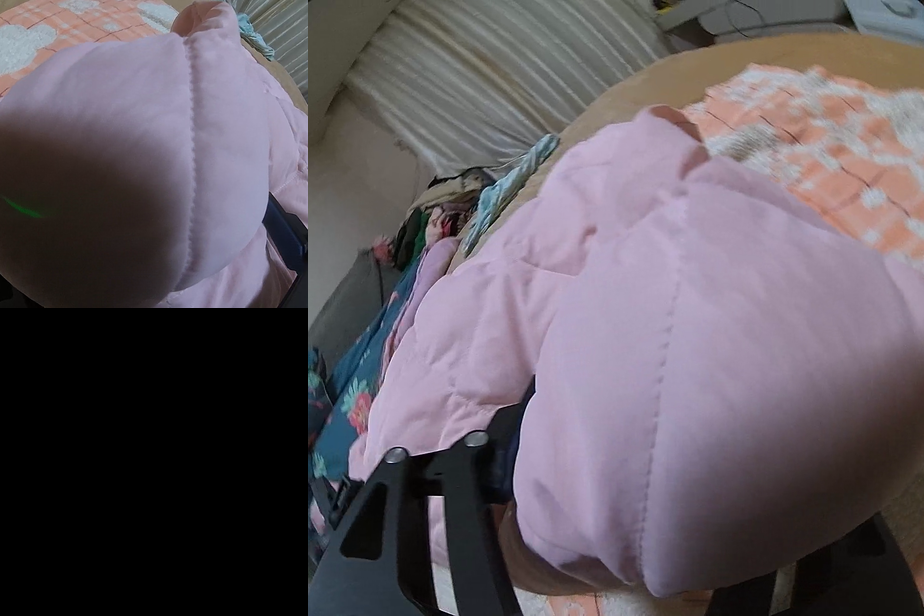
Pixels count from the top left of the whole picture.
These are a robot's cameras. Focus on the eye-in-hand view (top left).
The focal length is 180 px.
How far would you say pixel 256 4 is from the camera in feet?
4.57

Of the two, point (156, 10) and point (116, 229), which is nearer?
point (116, 229)

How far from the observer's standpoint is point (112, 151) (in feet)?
0.17

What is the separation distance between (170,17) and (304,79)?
2.59 m

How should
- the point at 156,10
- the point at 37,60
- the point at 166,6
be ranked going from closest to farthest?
the point at 37,60 → the point at 156,10 → the point at 166,6

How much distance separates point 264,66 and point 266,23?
1780 mm

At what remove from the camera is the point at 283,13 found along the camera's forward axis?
1.30 metres

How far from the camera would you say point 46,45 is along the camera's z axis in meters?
0.15

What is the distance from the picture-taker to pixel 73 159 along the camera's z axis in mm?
55

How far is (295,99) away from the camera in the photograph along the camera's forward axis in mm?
719

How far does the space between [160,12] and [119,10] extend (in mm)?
109

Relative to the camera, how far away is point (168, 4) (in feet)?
1.18

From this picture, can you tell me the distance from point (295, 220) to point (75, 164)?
97mm

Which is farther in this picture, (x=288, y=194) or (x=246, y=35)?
(x=246, y=35)

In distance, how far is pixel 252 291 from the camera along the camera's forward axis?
69 mm

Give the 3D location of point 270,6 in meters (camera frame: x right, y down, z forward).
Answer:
(1.315, -1.791, 1.315)

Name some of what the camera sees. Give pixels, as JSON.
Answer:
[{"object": "large pink quilted puffer jacket", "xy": [129, 146]}, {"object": "tan bed", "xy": [281, 71]}]

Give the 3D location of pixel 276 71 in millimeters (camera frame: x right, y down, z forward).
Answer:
(624, -432, 730)
